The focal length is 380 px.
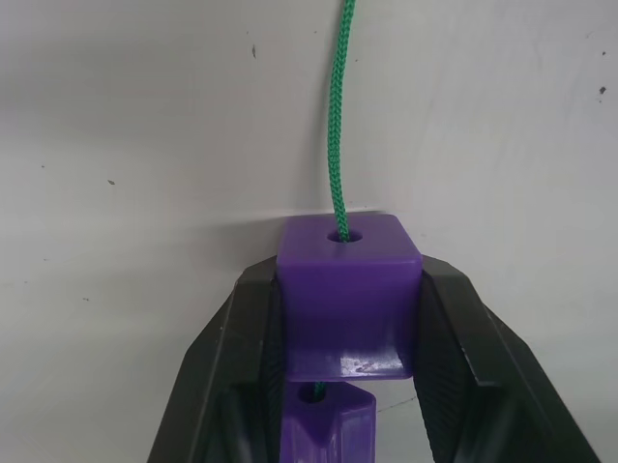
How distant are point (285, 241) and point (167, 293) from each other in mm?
40

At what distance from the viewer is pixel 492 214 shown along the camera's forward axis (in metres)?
0.098

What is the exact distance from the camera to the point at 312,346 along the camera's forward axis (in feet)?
0.271

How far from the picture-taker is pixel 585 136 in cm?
9.2

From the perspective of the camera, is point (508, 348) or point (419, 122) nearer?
point (508, 348)

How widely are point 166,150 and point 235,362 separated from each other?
0.052m

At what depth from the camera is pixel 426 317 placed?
7.4 cm

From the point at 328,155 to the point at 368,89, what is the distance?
1.7 cm

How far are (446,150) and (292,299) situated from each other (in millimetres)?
51

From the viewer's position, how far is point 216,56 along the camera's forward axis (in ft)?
0.261

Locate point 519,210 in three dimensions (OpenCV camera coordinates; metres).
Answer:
(0.055, -0.006, 0.098)

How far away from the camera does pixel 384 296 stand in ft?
0.254

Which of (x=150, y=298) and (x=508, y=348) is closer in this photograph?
(x=508, y=348)

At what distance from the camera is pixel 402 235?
8.4cm

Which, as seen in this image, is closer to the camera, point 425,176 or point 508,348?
point 508,348

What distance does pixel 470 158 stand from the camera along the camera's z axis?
92mm

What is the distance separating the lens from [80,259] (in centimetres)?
9.8

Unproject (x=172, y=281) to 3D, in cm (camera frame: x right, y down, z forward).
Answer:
(-3.6, 1.3, 10.1)

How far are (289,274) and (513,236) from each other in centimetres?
6.4

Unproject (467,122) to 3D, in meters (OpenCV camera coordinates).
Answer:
(0.037, -0.025, 0.088)

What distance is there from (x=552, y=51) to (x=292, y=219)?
70mm
